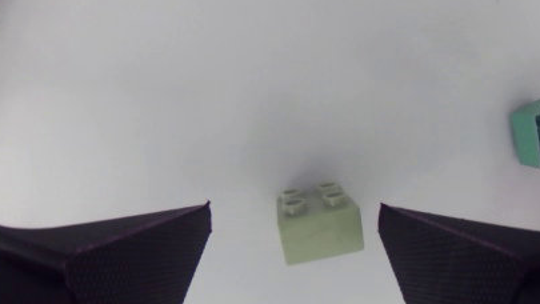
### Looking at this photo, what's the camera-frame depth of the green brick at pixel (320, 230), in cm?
11.1 centimetres.

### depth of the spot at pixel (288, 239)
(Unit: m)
0.111 metres.

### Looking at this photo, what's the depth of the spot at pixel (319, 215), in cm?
11.0 centimetres.

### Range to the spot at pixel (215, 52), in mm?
132 millimetres.

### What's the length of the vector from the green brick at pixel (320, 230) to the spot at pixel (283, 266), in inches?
1.8 inches.

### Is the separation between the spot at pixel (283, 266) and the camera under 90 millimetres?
No.

